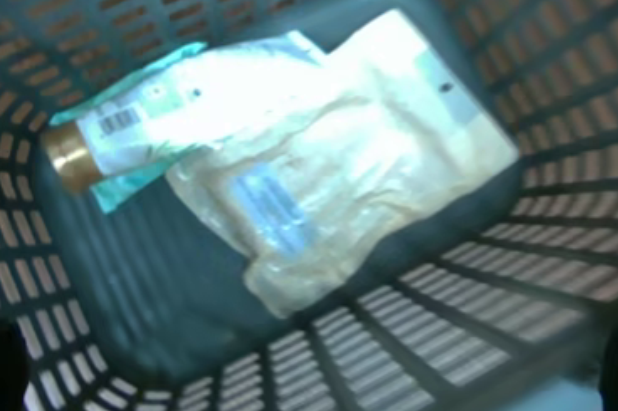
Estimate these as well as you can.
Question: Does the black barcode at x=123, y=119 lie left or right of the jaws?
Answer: left

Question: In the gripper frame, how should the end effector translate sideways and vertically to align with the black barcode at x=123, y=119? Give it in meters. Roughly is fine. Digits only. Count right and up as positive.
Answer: [-0.13, -0.07]

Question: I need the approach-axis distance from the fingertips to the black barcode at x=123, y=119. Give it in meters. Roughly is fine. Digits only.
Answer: 0.28

